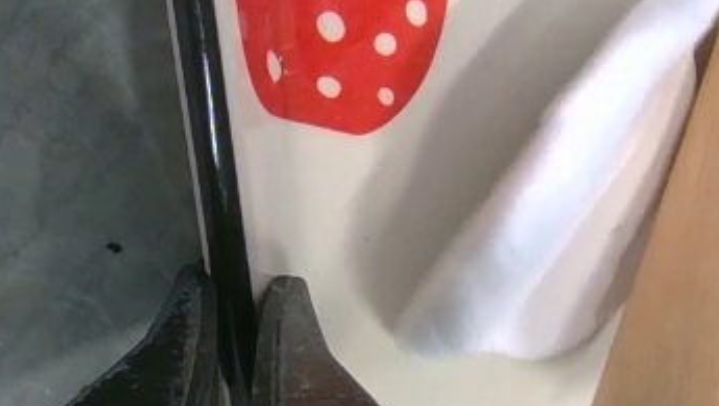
measured depth of the spot at column 251, row 305	12.8 cm
the spot at column 451, row 57 z-depth	15.6 cm
the spot at column 53, row 350-the spot at column 559, row 80 closer to camera	the spot at column 53, row 350
larger camera distance the spot at column 353, row 354 or the spot at column 124, row 209	the spot at column 353, row 354
the spot at column 636, row 363 range from camera	17.2 cm
